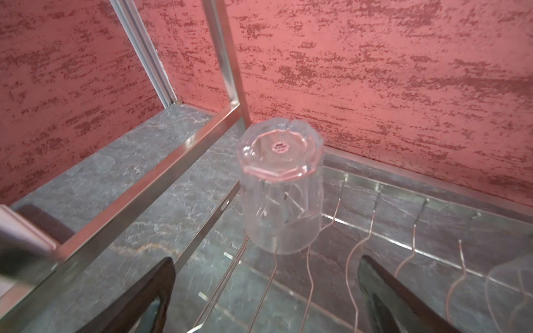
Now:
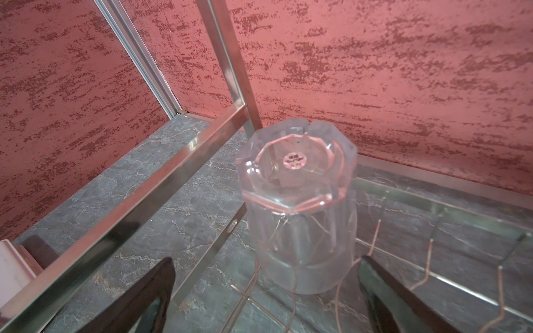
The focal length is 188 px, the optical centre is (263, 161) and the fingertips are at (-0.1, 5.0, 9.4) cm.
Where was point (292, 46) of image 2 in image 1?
[288, 53]
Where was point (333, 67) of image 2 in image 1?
[319, 74]
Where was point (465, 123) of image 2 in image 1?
[411, 126]
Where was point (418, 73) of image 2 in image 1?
[380, 85]
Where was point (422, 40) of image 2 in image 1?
[383, 61]
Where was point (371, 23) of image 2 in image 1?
[349, 44]
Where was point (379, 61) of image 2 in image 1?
[353, 73]
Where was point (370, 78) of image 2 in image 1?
[346, 86]
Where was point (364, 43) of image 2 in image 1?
[343, 58]
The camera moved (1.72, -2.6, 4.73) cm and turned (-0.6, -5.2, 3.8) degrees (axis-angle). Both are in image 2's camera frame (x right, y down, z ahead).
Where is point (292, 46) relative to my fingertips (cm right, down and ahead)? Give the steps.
In image 1: (288, 53)
Lens distortion: small
Without the rotation = (288, 53) rotated by (0.6, 5.2, -3.8) degrees = (298, 47)
Shift in x = 298 - 292 = 6 px, too small to triangulate
Depth by eye ~ 24.2 cm
Right of the camera ~ 3.8 cm
Down from the camera ~ -14.0 cm
From the fingertips = (right, down, depth) - fingertips = (3.8, -14.0, 24.2) - (-0.1, 5.0, 9.4) = (3.9, -19.0, 14.8) cm
Between the fingers? no
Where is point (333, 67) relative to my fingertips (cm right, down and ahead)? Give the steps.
In image 1: (319, 74)
Lens distortion: small
Without the rotation = (319, 74) rotated by (0.6, 5.2, -3.8) degrees = (332, 65)
Shift in y = 65 - 67 = -2 px, too small to triangulate
Depth by eye ~ 23.1 cm
Right of the camera ~ 8.7 cm
Down from the camera ~ -10.9 cm
From the fingertips = (right, down, depth) - fingertips = (8.7, -10.9, 23.1) - (-0.1, 5.0, 9.4) = (8.8, -15.9, 13.7) cm
Between the fingers? no
